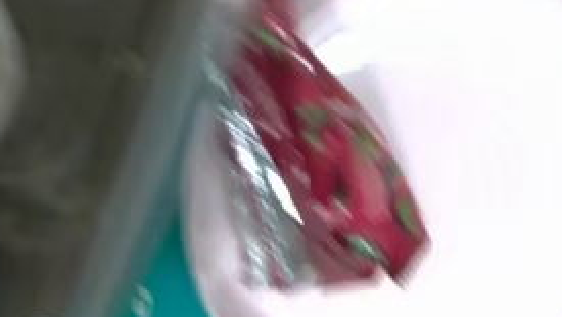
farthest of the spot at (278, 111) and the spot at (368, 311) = The spot at (368, 311).
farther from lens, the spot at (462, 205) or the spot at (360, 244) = The spot at (462, 205).
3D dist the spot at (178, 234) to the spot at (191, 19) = 8.0 centimetres.
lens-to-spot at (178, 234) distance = 25.0 centimetres.
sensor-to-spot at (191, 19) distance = 22.7 centimetres.
